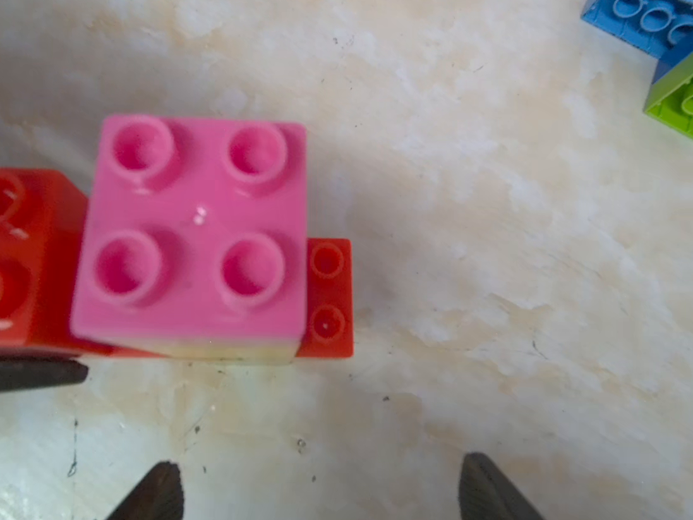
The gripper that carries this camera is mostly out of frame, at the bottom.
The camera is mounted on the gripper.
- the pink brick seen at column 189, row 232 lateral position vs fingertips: left: 2 centimeters
